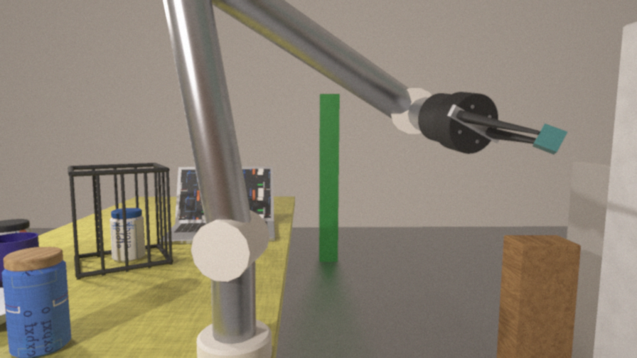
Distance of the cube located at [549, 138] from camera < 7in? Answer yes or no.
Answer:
No.
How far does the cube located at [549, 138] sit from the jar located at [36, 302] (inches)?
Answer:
25.8in.
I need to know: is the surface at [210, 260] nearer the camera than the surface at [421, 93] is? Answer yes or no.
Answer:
Yes.
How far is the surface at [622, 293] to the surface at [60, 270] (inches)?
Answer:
45.0in.
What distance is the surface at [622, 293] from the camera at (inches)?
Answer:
37.9in.
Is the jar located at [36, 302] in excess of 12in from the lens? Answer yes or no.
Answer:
Yes.
